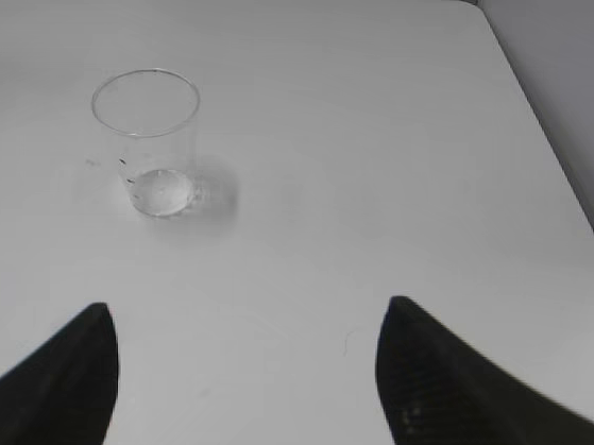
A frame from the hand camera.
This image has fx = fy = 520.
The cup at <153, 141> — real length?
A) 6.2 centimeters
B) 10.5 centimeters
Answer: B
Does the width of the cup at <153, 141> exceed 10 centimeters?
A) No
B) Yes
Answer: A
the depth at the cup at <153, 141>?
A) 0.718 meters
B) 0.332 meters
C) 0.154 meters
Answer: B
